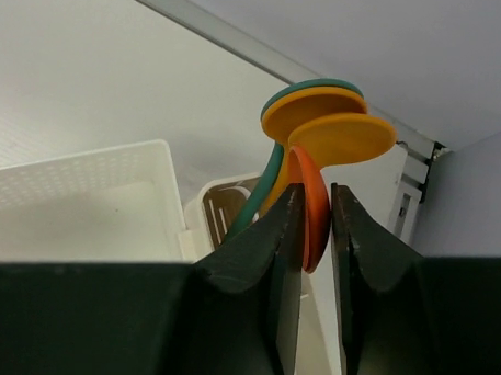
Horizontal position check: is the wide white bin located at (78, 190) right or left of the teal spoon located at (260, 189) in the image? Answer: left
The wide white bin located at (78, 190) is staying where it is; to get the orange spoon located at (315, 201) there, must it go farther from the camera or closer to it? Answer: farther
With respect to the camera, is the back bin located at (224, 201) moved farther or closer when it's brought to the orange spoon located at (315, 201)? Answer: closer
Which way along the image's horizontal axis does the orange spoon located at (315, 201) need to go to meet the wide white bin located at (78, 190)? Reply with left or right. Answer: left
